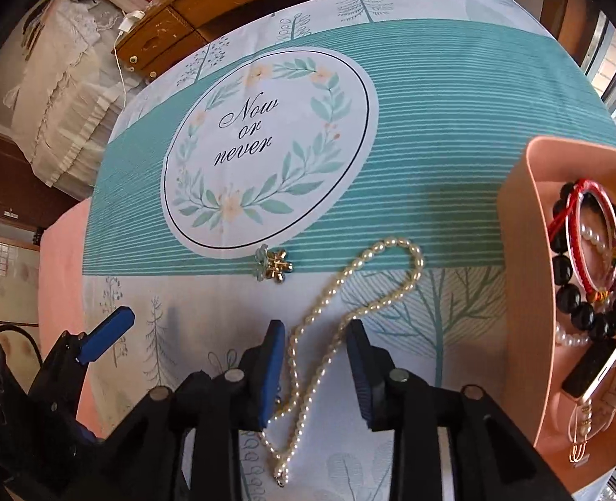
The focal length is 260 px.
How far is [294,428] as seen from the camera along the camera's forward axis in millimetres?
127

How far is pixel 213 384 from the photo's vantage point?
7.0cm

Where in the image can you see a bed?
[52,79]

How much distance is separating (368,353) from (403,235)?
0.07 m

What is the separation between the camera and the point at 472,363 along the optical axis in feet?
0.33

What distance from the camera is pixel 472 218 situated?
113mm

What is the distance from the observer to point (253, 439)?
0.444 ft

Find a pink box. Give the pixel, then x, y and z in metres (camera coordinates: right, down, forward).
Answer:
[521,240], at (0.093, -0.005, 0.082)

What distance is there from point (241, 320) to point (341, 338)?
0.214 ft

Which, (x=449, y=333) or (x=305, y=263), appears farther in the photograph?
(x=305, y=263)

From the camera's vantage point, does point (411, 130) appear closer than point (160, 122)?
Yes

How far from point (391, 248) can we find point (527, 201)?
0.07m

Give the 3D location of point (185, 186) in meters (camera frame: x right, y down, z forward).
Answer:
(-0.105, -0.056, 0.196)

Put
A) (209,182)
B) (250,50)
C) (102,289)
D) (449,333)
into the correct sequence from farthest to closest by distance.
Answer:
1. (102,289)
2. (250,50)
3. (209,182)
4. (449,333)

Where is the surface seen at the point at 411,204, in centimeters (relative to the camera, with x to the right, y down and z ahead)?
(5.5, -2.5, 12.7)

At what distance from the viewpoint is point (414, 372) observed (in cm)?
11.1

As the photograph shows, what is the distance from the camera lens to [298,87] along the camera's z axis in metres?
0.17

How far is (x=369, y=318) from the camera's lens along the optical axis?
12.5 centimetres

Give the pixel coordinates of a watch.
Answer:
(592, 369)

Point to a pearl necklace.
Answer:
[343,290]

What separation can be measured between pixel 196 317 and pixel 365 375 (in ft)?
0.44
